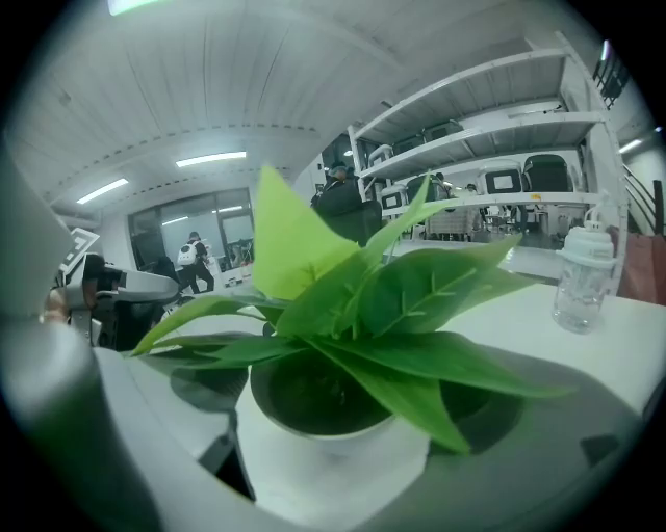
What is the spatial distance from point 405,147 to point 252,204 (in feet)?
13.120

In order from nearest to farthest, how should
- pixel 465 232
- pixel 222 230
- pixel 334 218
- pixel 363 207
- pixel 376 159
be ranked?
pixel 363 207, pixel 334 218, pixel 376 159, pixel 465 232, pixel 222 230

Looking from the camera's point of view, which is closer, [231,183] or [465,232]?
[465,232]

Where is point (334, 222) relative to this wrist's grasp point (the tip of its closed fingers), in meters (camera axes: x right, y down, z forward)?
(0.021, -0.278, 0.744)

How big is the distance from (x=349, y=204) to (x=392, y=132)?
1277mm

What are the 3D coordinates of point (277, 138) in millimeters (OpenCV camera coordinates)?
(-980, -2242, 2290)

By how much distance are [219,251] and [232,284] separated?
0.929m

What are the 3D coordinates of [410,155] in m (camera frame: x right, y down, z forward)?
(0.574, -0.795, 0.945)

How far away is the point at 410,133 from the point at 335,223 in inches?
41.60

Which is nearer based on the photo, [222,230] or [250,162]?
[250,162]

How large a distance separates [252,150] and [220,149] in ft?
2.110

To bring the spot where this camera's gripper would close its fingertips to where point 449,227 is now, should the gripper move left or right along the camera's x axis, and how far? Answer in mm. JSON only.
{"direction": "right", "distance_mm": 1761}

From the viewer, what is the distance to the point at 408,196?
1.216 m

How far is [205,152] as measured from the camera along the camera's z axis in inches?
79.76

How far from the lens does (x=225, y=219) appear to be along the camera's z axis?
3575 millimetres

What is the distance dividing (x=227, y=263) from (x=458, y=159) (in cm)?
478.1

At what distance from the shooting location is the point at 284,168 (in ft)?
12.667

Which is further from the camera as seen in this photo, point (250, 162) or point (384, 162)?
point (250, 162)

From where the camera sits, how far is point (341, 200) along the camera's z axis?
75.1 cm

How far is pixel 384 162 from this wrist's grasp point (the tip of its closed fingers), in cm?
144.6

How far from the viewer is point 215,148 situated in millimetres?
2047

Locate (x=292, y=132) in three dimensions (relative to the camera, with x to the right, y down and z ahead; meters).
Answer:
(-0.701, -2.355, 2.287)

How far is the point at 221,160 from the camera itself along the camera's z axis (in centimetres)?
252.0

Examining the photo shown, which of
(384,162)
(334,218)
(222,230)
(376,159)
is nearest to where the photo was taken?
(334,218)

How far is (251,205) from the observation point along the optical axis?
12.653 ft

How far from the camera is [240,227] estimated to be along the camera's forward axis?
3.791 meters
